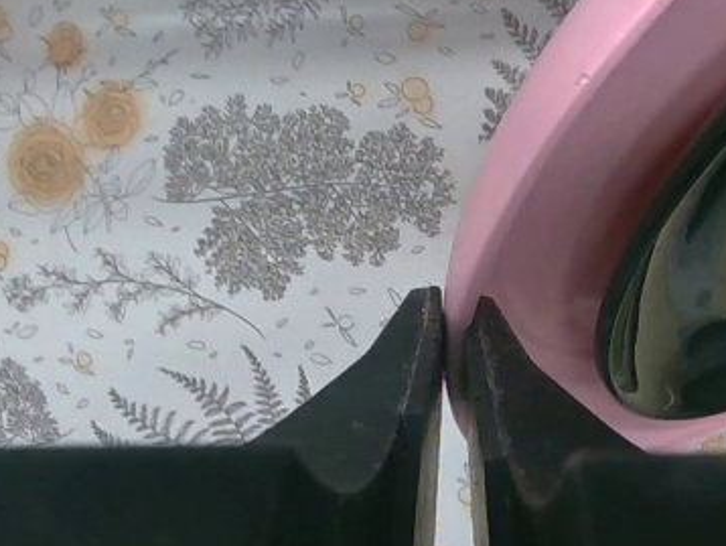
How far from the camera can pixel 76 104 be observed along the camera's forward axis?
376mm

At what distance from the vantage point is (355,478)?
0.07 metres

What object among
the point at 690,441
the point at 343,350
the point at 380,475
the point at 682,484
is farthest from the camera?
the point at 343,350

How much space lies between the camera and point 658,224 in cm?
13.9

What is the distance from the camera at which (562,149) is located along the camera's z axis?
0.13 m

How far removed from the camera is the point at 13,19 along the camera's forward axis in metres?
0.38

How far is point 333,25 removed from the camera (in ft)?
1.10

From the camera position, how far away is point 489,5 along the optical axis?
1.030ft

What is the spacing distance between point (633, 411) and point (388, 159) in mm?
182

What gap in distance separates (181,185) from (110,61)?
65mm

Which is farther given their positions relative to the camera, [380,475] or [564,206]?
[564,206]

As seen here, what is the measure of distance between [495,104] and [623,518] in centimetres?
29.7

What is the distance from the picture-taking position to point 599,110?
0.12 meters

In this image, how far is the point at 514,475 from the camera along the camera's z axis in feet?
0.23

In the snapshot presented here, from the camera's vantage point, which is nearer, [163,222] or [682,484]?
[682,484]

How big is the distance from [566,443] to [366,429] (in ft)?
0.07

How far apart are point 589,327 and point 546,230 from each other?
0.04 m

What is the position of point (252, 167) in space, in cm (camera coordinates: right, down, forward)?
(-4.8, -4.7, 35.6)

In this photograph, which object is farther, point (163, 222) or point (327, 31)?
point (163, 222)

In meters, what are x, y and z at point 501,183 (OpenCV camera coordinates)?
(0.020, -0.013, 0.111)

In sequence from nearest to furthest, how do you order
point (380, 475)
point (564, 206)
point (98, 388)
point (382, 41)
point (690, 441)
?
point (380, 475), point (564, 206), point (690, 441), point (382, 41), point (98, 388)

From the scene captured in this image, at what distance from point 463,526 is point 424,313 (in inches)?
9.82

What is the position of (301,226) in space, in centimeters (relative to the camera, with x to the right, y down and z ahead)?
(-2.6, -2.1, 35.3)
